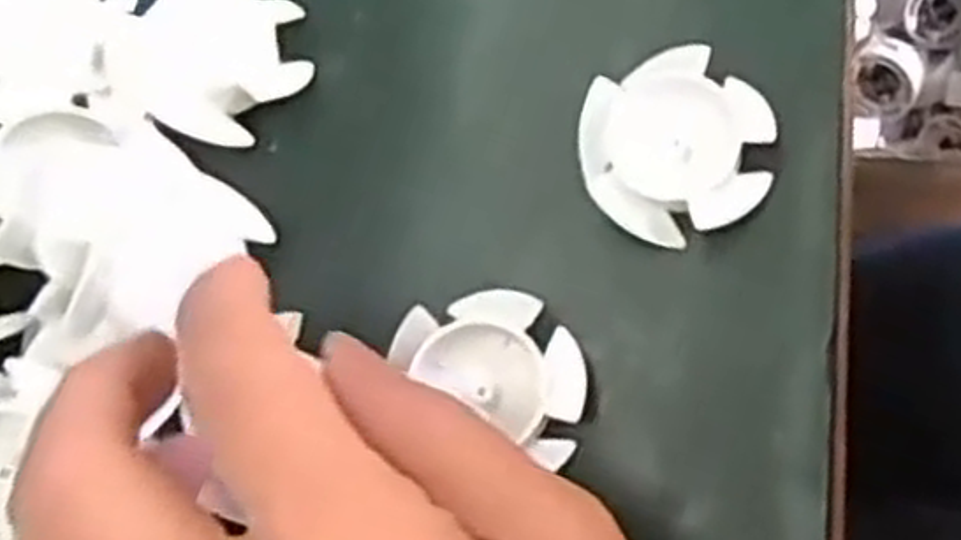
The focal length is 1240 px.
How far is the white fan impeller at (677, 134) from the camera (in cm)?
26.6
